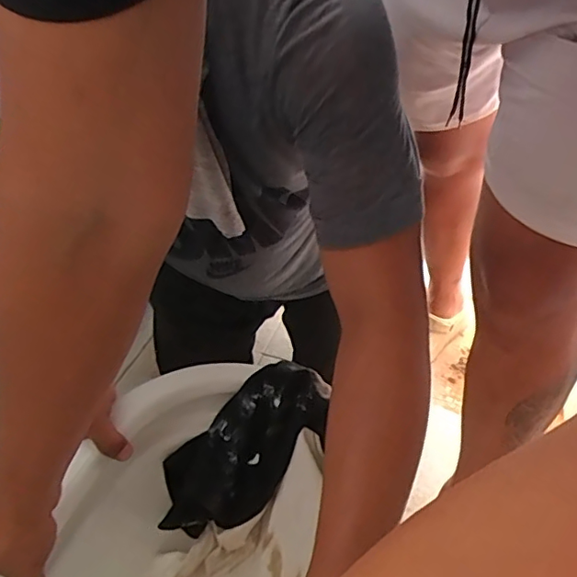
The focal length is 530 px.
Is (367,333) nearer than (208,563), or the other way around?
(367,333)

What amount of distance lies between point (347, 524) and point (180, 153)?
292mm

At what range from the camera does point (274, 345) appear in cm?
115.0

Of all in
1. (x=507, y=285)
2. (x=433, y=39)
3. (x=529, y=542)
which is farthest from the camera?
(x=433, y=39)

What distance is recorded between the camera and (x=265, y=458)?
577 mm

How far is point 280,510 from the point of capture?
0.561 metres

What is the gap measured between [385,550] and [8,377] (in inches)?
9.89

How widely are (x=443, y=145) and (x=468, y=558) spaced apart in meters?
0.670

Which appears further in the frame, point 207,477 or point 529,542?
point 207,477

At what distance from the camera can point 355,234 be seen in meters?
0.433

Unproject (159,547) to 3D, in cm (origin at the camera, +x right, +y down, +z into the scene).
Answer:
(-13.9, 27.9, 57.4)

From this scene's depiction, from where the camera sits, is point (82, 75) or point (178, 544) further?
point (178, 544)

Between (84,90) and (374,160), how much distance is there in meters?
0.256

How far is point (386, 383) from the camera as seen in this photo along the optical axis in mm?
425

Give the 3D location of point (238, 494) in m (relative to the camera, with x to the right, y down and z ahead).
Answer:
(-0.054, 0.222, 0.574)

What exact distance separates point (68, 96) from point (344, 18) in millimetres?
259

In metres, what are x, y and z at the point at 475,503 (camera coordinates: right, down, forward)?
(0.054, 0.062, 0.154)

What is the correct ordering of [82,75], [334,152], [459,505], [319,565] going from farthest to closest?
1. [334,152]
2. [319,565]
3. [82,75]
4. [459,505]

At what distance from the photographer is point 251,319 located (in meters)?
0.968

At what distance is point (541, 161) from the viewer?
0.466 metres

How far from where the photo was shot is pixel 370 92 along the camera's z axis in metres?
0.414

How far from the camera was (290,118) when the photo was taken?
1.460ft

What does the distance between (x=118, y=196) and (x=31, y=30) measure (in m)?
0.077
